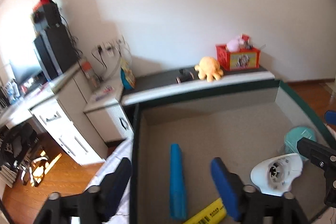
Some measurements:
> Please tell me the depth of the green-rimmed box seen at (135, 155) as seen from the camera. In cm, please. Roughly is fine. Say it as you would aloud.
seventeen centimetres
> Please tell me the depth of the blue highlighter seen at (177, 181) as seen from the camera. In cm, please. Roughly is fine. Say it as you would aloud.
sixteen centimetres
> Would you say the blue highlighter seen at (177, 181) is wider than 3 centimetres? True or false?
false
